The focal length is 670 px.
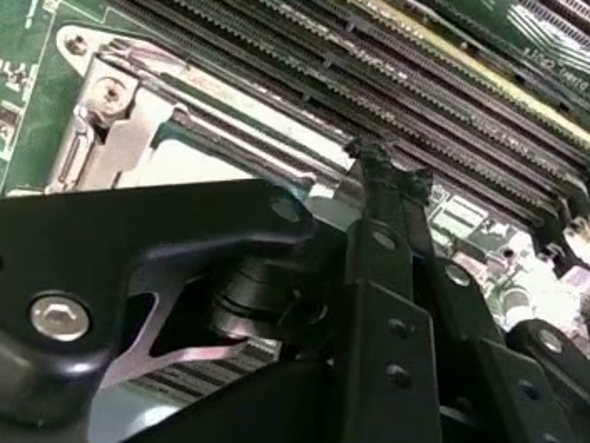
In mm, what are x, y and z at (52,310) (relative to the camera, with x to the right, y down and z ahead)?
(-26, 10, 73)

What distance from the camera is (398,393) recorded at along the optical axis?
3.05 inches

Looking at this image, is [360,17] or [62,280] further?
[360,17]

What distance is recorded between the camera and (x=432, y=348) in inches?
3.55

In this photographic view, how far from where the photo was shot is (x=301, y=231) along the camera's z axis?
0.11 meters

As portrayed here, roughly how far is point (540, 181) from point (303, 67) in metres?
0.07

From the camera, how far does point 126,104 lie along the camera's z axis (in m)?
0.16

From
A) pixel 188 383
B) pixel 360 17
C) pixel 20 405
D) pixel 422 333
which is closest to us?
pixel 20 405

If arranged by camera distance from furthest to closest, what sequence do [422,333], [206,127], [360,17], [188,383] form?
1. [188,383]
2. [206,127]
3. [360,17]
4. [422,333]

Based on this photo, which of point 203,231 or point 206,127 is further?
point 206,127

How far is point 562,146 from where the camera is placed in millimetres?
157

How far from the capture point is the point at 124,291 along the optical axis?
8.2cm

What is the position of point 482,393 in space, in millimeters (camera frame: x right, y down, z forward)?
(26, 24, 90)

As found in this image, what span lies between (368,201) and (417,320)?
4.4cm

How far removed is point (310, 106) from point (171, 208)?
0.228ft

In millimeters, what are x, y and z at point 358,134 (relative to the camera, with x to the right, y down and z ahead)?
(16, -21, 164)

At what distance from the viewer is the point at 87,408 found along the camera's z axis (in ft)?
0.25

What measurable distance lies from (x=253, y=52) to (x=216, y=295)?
6.9 cm

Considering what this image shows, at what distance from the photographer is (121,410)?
23.6 centimetres

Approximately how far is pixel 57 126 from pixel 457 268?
112 millimetres

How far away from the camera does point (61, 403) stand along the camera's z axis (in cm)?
7.1

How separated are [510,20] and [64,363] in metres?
0.12

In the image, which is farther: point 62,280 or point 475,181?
point 475,181
